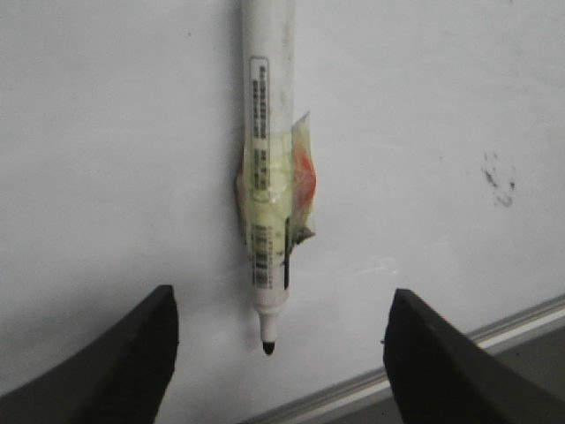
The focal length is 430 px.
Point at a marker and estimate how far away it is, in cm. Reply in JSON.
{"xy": [267, 18], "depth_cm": 12.2}
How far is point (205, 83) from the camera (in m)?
0.149
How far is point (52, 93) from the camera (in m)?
0.139
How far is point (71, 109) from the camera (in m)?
0.142
